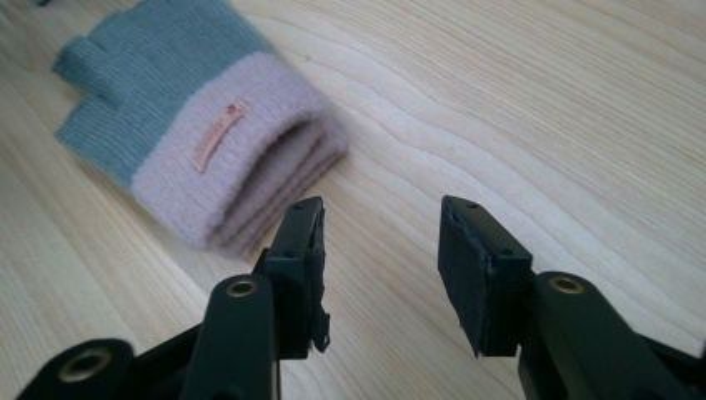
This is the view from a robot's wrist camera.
Q: Which has the lower depth value, point (560, 174) or point (99, 35)?
A: Should be point (560, 174).
Q: Going by depth from the camera, is point (382, 25) the nearer one relative to point (382, 232)? Yes or no?
A: No
Q: Range to point (190, 217)?
A: Point (190, 217) sits about 5.5 inches away.
Q: Point (517, 127): how much farther than point (197, 205)?
A: 1.1 inches farther.
